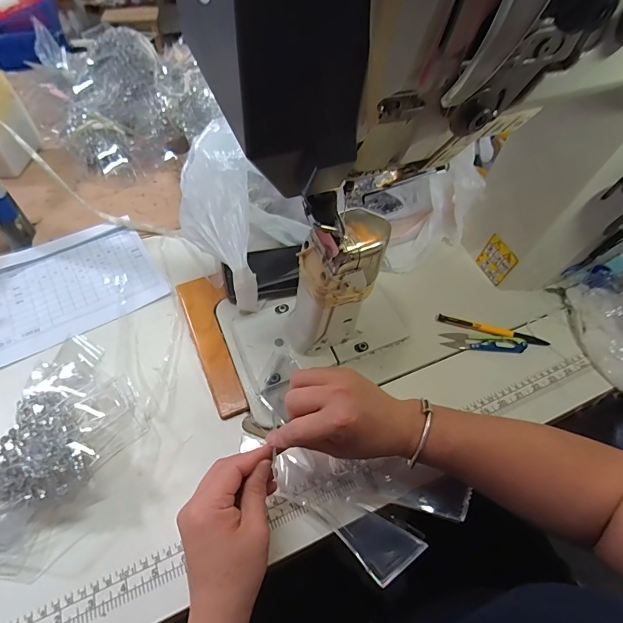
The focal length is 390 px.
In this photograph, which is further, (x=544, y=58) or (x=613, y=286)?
(x=613, y=286)

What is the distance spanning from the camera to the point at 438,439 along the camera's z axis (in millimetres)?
324

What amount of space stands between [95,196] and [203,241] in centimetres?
40.4

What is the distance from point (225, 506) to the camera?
0.288 metres

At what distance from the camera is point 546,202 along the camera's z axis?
0.454 metres

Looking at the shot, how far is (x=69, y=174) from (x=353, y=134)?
0.724 meters

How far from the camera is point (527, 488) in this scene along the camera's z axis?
314 mm

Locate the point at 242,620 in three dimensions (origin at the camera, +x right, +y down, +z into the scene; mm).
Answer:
(-48, 214, 267)

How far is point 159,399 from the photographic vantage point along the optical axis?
43.4cm

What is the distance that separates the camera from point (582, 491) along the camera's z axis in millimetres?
299

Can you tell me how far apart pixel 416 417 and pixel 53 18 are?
4.767 ft

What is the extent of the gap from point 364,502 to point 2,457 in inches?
12.38

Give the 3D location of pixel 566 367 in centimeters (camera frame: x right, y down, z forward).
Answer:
(31.0, 6.9, 47.0)

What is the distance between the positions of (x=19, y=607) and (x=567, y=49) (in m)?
0.545

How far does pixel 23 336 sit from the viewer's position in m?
0.486

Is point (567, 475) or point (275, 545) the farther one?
point (275, 545)

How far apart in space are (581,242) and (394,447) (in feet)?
1.211

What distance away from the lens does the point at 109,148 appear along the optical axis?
70.8cm

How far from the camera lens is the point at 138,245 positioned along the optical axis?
588mm

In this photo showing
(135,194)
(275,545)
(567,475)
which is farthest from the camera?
(135,194)

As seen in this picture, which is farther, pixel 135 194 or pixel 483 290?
pixel 135 194

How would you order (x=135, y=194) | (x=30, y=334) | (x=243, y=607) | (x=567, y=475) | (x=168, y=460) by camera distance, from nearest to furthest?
1. (x=243, y=607)
2. (x=567, y=475)
3. (x=168, y=460)
4. (x=30, y=334)
5. (x=135, y=194)

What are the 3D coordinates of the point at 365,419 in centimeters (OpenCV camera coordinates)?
(4.3, 8.7, 30.9)
